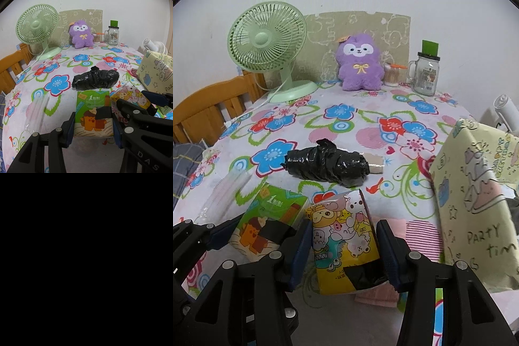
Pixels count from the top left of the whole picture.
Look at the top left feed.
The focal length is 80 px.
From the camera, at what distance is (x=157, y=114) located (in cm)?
13.5

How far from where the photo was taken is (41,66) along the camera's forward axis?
1.117 ft

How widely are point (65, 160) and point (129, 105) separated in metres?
0.138

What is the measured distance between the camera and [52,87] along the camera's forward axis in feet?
0.744

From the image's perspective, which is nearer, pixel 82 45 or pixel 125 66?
pixel 125 66

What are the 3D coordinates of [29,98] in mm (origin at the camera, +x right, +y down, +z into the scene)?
(-173, 32, 203)

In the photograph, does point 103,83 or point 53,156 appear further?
point 103,83

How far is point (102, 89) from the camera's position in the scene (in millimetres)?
207

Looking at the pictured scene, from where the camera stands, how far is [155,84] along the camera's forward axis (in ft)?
0.501

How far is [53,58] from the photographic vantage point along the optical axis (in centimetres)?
39.5

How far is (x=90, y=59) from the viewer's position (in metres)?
0.337

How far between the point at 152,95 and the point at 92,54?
33.9 cm

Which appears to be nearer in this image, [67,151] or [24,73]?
[67,151]

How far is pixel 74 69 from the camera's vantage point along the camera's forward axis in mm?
284

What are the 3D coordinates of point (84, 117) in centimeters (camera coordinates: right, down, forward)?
(-0.3, 3.9, 10.0)

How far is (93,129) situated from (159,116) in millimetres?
173

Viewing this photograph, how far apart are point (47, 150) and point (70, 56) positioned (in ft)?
1.249

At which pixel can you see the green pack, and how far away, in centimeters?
[94, 113], 10.3 centimeters
